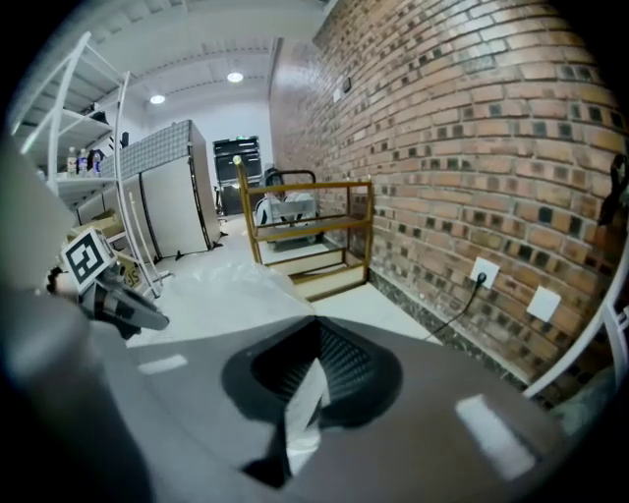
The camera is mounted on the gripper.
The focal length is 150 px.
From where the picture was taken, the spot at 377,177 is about 0.748m away.
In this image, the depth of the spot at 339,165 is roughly 1.082m.
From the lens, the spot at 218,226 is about 2.361m away.
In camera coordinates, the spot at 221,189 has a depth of 4.768m.
